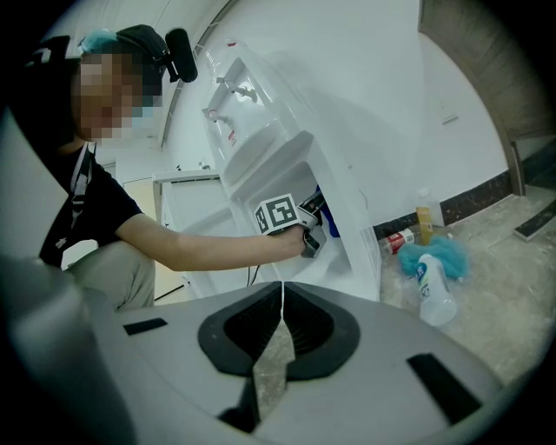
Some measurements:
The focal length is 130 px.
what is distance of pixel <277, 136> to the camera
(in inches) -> 8.8 in
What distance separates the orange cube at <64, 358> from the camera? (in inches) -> orange cube not found
